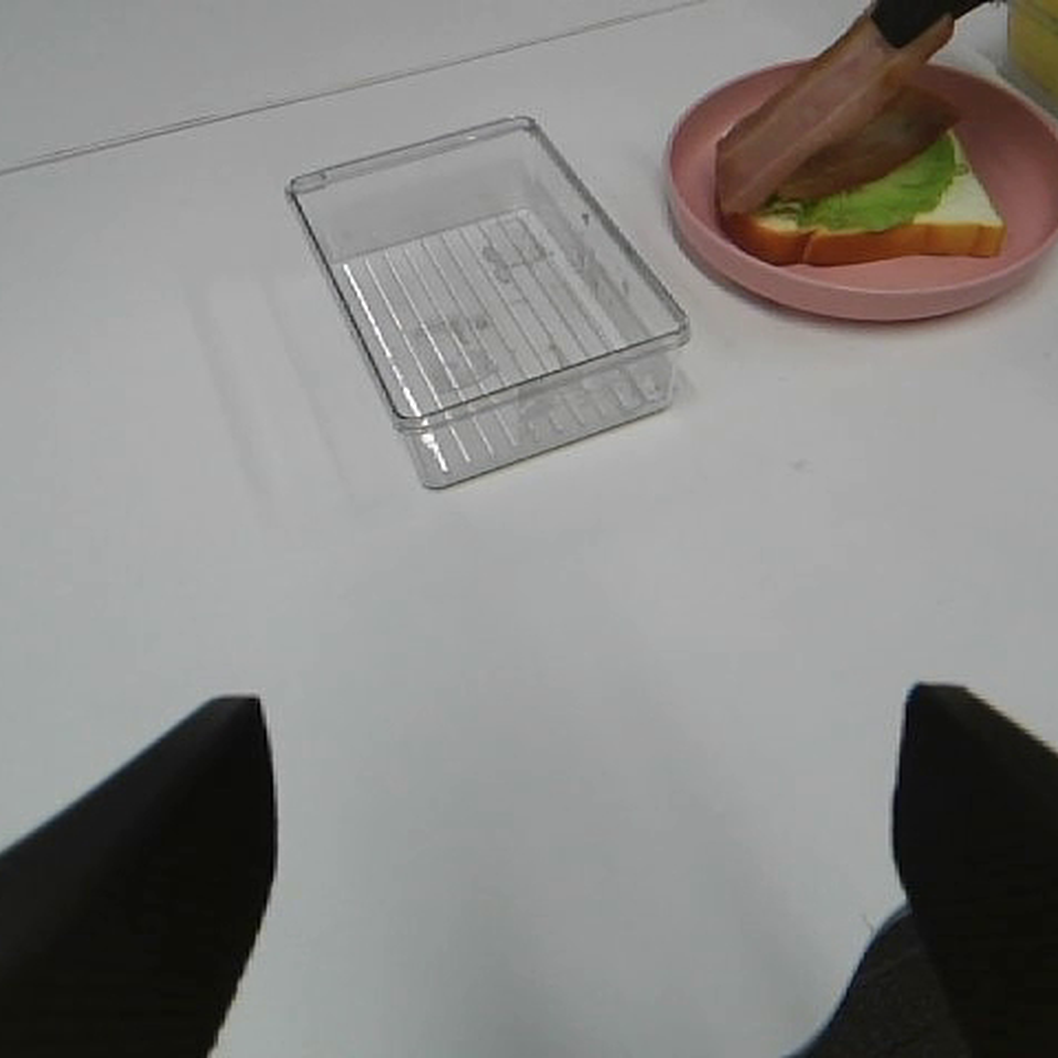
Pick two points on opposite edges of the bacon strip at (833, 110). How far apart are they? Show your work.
Physical size ≈ 3.7 cm
Edge pixels: (801, 73), (853, 133)
Size in the image = √((853 - 801)² + (133 - 73)²) = 79 px
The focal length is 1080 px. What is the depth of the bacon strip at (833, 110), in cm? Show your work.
Distance from the camera = focal length · physical size / size in the image = 1080 · 3.7 / 79 = 50.6 cm
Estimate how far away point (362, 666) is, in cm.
41.6
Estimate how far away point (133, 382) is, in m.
0.524
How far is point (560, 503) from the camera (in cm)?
46.6
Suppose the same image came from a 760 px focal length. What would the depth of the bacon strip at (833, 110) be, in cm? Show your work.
Distance from the camera = focal length · physical size / size in the image = 760 · 3.7 / 79 = 35.6 cm
